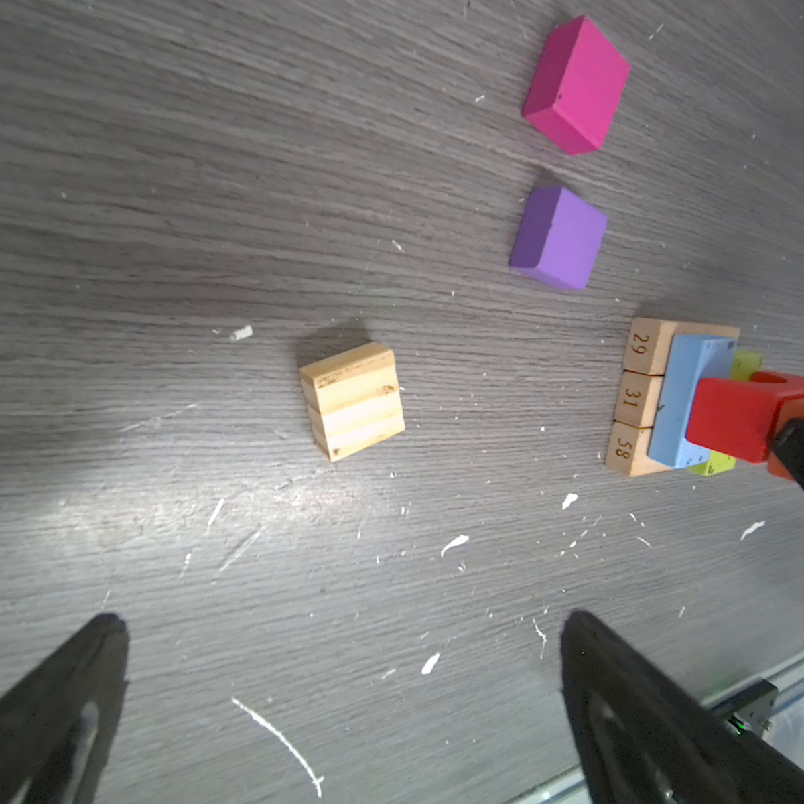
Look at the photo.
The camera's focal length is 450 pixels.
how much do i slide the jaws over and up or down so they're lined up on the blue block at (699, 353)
right 17.0 centimetres / up 0.6 centimetres
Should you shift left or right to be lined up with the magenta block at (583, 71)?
right
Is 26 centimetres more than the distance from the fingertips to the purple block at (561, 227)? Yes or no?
yes
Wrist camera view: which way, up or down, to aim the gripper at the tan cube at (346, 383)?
up
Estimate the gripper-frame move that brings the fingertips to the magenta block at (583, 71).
right 8.9 centimetres / up 10.9 centimetres / forward 12.6 centimetres
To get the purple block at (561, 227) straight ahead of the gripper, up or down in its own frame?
up
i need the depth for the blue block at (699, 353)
20.9 centimetres
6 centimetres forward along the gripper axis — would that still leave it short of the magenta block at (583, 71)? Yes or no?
yes
